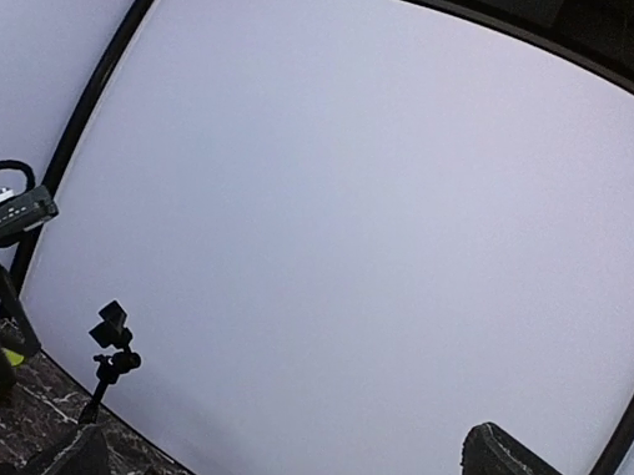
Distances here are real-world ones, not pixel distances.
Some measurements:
spatial distance pixel (351, 348) to pixel (330, 252): 15.6 centimetres
pixel (382, 207) or pixel (592, 13) farther away: pixel (592, 13)
farther of pixel (347, 375) and pixel (80, 350): pixel (80, 350)
estimated depth of pixel (330, 252): 68.1 centimetres
camera-to-pixel (326, 213) distance: 69.0 centimetres
sensor-to-pixel (351, 348) distance: 65.4 centimetres
